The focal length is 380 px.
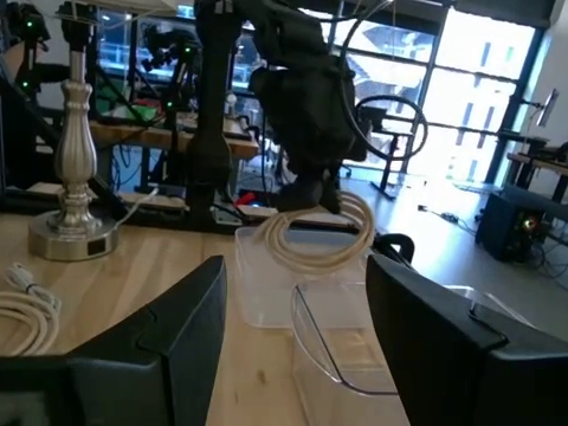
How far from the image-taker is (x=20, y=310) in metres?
0.426

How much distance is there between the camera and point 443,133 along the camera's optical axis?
15.995 ft

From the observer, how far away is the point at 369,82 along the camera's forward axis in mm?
4688

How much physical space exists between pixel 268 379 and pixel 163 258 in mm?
287

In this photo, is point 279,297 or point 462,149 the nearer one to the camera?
point 279,297

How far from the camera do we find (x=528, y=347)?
0.061 meters

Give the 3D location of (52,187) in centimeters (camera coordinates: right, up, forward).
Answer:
(-48.4, 5.3, 78.3)

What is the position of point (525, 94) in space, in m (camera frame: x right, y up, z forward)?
(2.824, 1.390, 4.554)

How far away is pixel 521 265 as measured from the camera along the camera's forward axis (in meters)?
3.280

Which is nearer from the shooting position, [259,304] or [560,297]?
[259,304]

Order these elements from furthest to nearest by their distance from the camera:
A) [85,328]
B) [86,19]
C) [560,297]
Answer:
[560,297] → [86,19] → [85,328]

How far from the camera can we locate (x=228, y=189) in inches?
29.54

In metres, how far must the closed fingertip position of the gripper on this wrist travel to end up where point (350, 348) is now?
0.395

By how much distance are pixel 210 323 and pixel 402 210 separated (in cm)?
441.6

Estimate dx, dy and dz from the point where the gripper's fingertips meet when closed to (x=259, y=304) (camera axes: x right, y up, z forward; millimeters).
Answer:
(-38, -99, 383)

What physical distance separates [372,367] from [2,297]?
437mm

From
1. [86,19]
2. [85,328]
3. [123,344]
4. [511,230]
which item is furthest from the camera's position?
[511,230]

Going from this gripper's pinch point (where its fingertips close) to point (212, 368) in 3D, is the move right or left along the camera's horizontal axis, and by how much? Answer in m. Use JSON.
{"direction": "left", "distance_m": 0.023}

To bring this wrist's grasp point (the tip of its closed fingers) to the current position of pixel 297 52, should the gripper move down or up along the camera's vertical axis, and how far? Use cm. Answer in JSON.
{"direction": "up", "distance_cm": 19.8}

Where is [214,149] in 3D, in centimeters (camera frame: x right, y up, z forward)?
(-12.2, 11.1, 67.3)

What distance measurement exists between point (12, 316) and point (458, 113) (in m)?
5.220

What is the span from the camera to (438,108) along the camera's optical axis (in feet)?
15.761

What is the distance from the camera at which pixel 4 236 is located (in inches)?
22.87

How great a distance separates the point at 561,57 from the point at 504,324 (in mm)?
5353

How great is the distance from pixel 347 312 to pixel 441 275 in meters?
2.575

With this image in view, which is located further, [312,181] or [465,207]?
[465,207]

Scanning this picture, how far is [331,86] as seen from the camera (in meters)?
0.438
